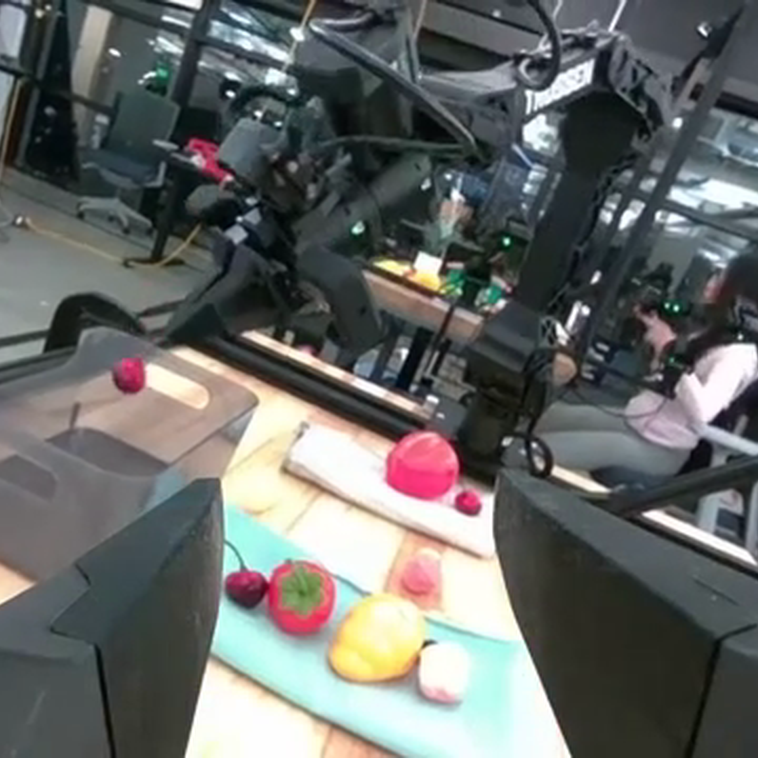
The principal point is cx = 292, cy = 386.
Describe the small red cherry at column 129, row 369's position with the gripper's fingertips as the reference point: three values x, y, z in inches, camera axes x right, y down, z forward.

-5.3, -1.2, 16.0

